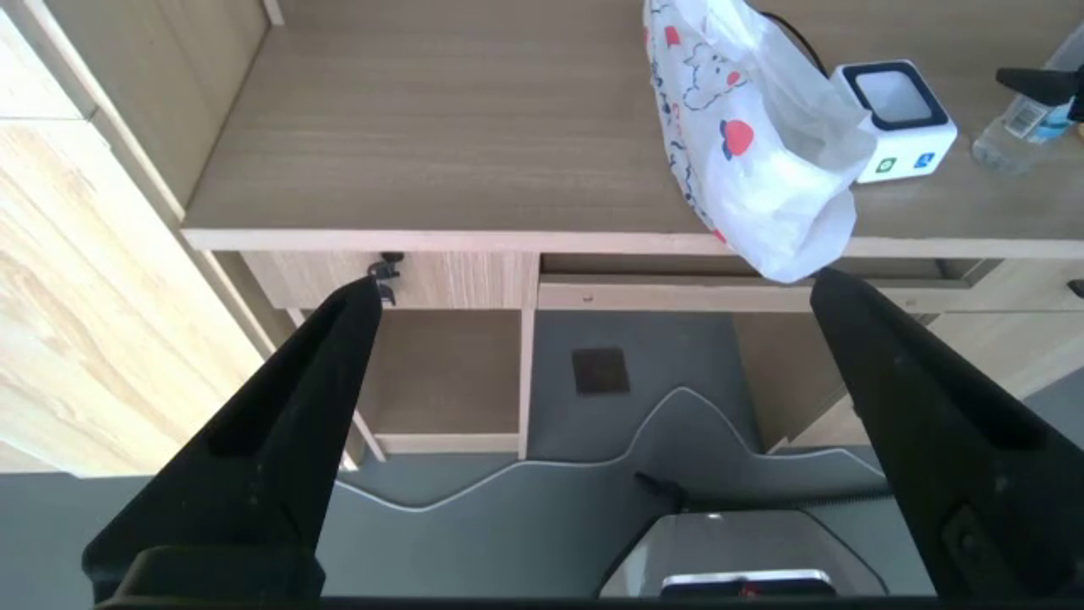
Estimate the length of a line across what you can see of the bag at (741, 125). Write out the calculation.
Physical span ≈ 26.1 cm
Edges: (645, 35), (851, 229)
Span in the image = √((851 − 645)² + (229 − 35)²) = 283 px
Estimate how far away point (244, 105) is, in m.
0.561
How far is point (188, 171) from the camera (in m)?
0.484
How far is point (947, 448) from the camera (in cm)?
8.6
